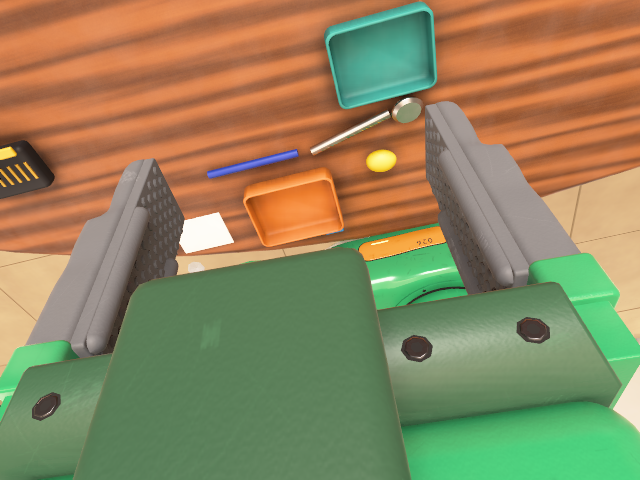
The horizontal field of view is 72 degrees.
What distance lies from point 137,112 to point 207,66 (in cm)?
12.0

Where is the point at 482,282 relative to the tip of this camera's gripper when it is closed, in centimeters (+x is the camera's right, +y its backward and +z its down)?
(4.9, 4.4, 3.7)

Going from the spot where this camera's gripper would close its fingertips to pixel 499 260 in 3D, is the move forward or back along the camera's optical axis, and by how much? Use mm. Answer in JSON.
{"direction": "back", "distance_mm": 64}

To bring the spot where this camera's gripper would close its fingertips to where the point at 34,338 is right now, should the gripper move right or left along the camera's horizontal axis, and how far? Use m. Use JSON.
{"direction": "left", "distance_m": 0.054}

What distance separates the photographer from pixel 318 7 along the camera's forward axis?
1.747 ft

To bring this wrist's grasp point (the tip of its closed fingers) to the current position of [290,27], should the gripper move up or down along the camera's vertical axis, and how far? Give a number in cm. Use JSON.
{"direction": "up", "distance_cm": 23.5}

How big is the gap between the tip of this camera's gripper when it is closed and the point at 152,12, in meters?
0.479

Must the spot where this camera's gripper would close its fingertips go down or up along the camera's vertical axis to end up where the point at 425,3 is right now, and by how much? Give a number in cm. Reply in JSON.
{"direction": "up", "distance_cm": 26.1}

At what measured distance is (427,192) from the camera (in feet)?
2.404

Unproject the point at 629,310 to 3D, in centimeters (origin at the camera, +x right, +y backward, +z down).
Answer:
(161.2, -230.8, 36.7)

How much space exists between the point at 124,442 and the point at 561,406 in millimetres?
55

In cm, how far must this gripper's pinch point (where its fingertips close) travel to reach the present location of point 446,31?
50.0

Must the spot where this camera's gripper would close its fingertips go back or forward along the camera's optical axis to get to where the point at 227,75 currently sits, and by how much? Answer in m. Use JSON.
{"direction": "forward", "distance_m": 0.423}

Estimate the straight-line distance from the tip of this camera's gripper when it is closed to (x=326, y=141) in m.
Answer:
0.502

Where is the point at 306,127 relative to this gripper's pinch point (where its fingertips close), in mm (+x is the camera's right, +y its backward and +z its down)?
(-11, -482, -136)

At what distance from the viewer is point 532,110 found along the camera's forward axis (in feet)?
2.117

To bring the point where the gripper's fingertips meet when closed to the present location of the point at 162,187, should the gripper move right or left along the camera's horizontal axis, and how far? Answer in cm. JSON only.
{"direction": "left", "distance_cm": 4.5}

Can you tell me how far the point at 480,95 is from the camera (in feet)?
2.046

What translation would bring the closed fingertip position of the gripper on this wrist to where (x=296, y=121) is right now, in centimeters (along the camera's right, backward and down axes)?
(-2.5, -47.4, -14.3)

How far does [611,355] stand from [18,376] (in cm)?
11.0
